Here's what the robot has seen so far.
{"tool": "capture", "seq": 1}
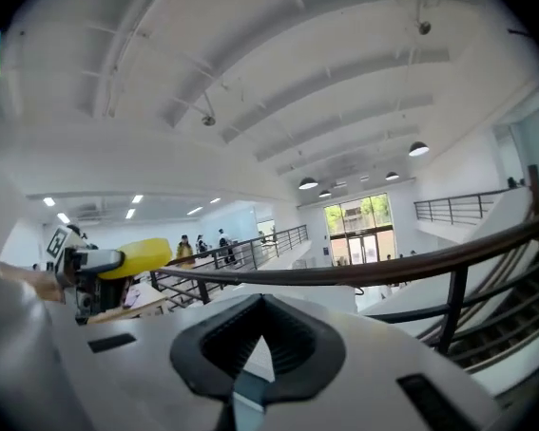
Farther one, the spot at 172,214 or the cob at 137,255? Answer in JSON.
{"result": "spot at 172,214"}
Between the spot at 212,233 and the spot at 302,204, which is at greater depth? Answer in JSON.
{"result": "spot at 302,204"}
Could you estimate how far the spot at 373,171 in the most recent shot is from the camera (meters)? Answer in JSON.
{"result_m": 5.35}
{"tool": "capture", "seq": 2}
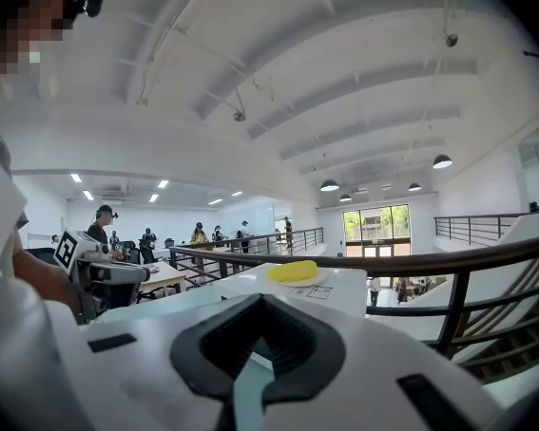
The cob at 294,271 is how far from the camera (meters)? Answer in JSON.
{"result_m": 0.39}
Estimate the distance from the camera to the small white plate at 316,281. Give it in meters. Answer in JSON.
{"result_m": 0.36}
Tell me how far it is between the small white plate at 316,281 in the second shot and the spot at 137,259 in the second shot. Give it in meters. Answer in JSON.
{"result_m": 3.05}
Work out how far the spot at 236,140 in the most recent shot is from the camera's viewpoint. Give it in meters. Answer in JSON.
{"result_m": 3.28}
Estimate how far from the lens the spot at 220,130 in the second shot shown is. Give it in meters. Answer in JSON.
{"result_m": 2.86}
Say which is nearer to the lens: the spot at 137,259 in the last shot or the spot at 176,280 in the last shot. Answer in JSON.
{"result": "spot at 176,280 in the last shot"}
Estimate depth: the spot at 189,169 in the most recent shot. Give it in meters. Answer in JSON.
{"result_m": 2.41}
